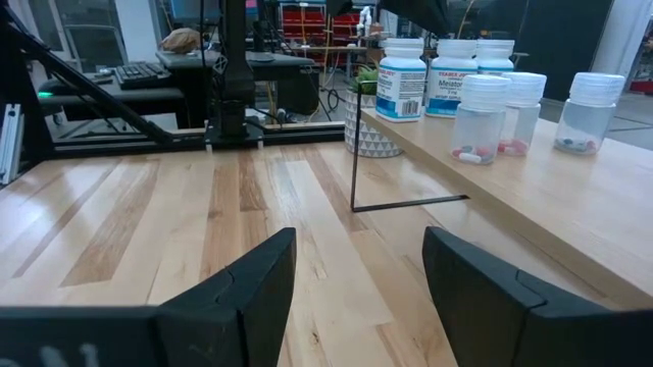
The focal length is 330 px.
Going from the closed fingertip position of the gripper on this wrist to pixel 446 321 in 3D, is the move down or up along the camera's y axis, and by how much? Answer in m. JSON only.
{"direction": "down", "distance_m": 0.018}

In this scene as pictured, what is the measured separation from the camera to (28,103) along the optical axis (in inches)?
23.62

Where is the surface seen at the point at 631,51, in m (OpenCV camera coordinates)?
(2.672, -1.202, 2.916)

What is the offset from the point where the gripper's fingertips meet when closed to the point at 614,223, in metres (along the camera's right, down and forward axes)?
(0.140, 0.001, 0.064)

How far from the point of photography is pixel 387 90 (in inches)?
13.98

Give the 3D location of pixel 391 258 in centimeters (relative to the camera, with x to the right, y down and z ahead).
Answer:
(7.0, 8.3, 38.2)

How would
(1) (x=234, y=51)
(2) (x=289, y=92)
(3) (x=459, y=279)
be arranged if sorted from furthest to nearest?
1. (2) (x=289, y=92)
2. (1) (x=234, y=51)
3. (3) (x=459, y=279)

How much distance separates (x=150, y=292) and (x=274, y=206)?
20.4 centimetres

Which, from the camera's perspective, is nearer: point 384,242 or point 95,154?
point 384,242

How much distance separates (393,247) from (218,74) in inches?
19.14

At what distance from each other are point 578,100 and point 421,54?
0.489 feet

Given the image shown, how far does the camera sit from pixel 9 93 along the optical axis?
580 millimetres

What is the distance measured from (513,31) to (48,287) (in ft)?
12.70

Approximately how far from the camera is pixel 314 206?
490 millimetres

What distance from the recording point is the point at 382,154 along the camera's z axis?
2.194 ft

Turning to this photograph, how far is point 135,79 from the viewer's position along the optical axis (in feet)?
3.35

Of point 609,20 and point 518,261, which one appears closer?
point 518,261

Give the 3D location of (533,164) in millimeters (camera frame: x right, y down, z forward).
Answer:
(154, -17, 250)

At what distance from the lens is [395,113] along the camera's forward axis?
352 mm

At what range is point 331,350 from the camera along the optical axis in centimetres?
27.0

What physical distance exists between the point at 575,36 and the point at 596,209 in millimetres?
3858

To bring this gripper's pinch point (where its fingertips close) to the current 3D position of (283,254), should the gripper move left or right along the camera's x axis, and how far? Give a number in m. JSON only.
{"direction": "left", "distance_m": 0.023}

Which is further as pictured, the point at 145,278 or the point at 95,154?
the point at 95,154

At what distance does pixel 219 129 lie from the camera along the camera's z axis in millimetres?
745

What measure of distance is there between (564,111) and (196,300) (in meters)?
0.33

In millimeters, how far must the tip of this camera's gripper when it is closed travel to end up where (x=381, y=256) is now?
285

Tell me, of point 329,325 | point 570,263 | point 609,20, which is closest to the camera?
point 570,263
